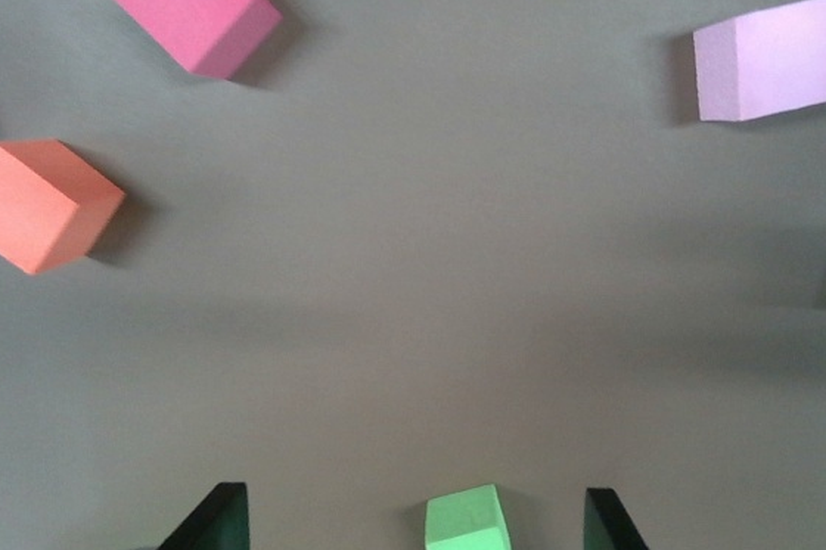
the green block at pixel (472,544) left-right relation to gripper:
Right
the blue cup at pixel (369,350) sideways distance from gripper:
No blue cup in this image
